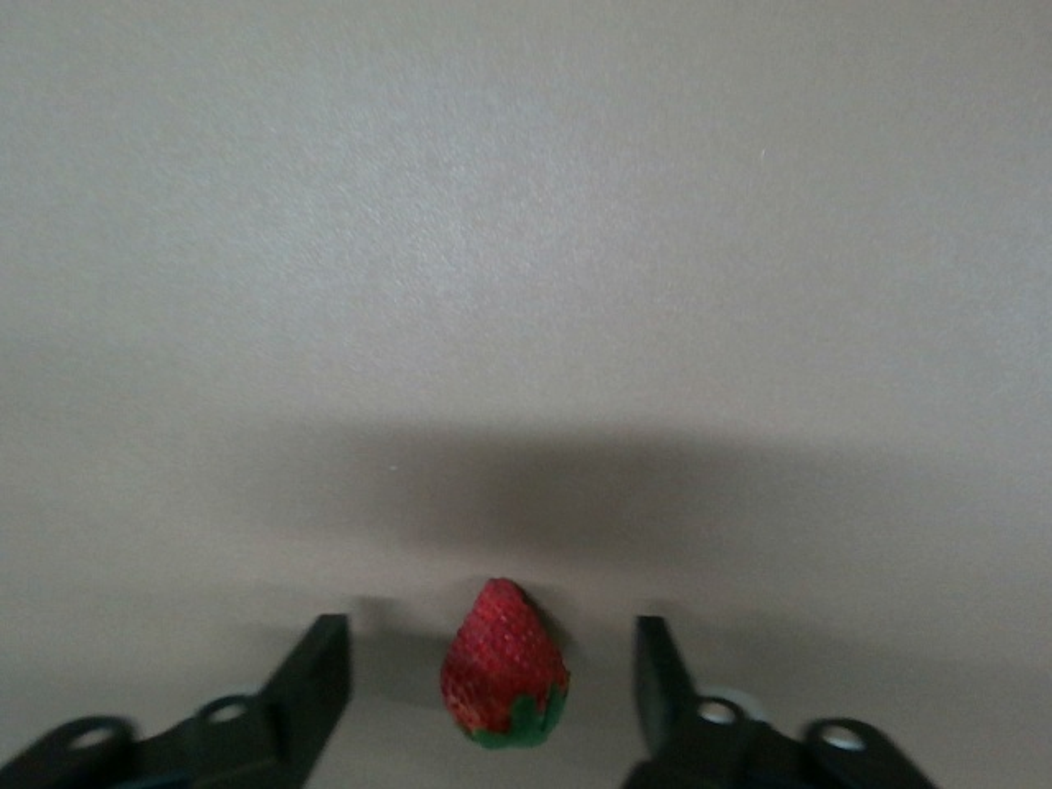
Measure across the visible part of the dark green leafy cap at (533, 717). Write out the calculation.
Actual span ≈ 2.2 cm
Edge pixels: (486, 749), (566, 696)
Apparent span = √((566 - 486)² + (749 - 696)²) = 96 px
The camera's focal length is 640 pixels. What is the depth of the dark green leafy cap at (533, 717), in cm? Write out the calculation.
Depth = focal length · actual span / apparent span = 640 · 2.2 / 96 = 14.7 cm
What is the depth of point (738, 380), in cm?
16.9
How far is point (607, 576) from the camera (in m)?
0.172
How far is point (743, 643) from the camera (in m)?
0.175
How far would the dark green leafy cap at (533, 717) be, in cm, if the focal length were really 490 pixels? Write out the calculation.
Depth = focal length · actual span / apparent span = 490 · 2.2 / 96 = 11.2 cm
